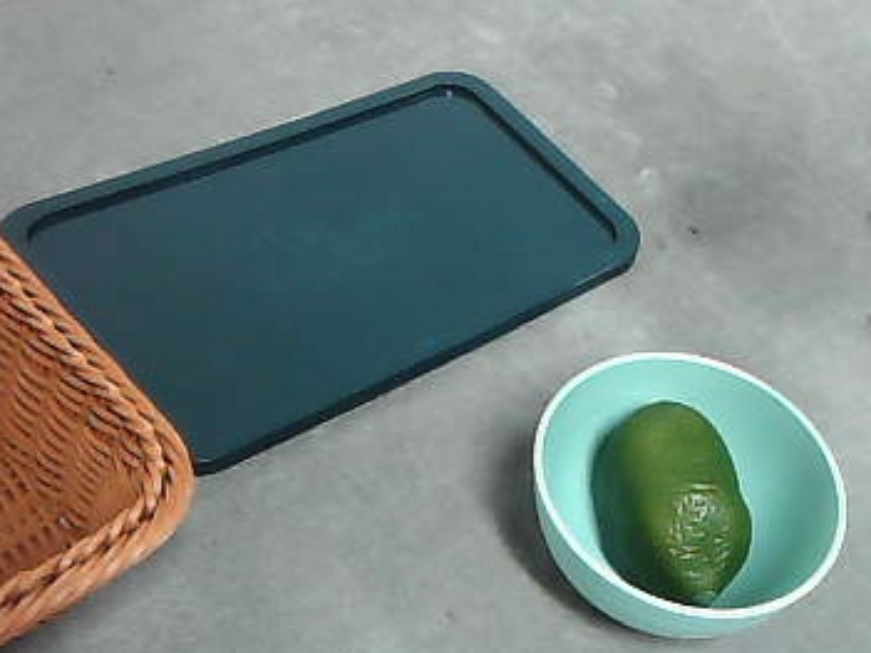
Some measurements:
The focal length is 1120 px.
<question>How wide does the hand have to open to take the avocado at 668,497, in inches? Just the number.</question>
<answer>2.4</answer>
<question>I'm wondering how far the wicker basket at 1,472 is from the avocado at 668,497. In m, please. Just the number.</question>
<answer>0.246</answer>
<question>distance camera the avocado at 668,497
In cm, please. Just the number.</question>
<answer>42.6</answer>
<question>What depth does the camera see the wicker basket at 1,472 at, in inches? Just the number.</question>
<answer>16.3</answer>
